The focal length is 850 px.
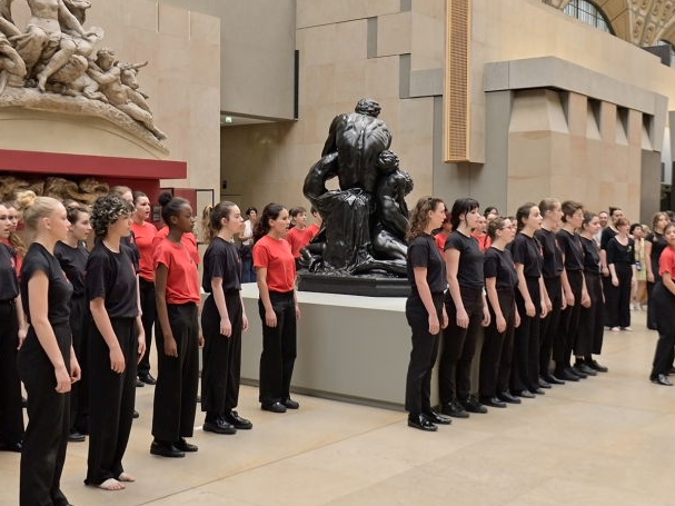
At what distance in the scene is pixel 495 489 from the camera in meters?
5.24

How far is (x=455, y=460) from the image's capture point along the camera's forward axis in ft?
19.2

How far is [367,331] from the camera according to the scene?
7485 millimetres

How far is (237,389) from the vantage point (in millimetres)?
6768

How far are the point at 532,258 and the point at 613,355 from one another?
3.24m

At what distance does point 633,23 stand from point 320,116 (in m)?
23.4

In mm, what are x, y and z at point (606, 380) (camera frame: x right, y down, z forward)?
(2800, 1329, 8911)

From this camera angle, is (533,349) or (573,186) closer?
(533,349)

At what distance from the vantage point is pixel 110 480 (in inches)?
201

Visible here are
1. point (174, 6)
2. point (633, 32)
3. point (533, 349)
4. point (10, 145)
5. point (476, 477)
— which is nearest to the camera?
point (476, 477)

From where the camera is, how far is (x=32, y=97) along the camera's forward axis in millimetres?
12305

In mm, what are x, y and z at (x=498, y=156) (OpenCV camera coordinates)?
(3347, -2012, 17628)

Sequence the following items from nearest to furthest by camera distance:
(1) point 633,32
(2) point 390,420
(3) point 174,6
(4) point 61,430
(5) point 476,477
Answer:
(4) point 61,430 → (5) point 476,477 → (2) point 390,420 → (3) point 174,6 → (1) point 633,32

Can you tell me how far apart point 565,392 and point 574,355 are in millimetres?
1590

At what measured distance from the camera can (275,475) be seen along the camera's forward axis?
550 cm

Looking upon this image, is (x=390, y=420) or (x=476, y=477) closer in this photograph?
(x=476, y=477)

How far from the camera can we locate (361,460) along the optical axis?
5851 millimetres

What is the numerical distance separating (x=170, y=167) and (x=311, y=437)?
29.4 ft

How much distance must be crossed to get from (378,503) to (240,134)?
51.9 ft

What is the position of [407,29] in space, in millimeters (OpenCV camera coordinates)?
(1437, -4590, 17332)

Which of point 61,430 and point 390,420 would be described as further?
point 390,420

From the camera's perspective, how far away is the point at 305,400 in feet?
25.6

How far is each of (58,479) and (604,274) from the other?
8327mm
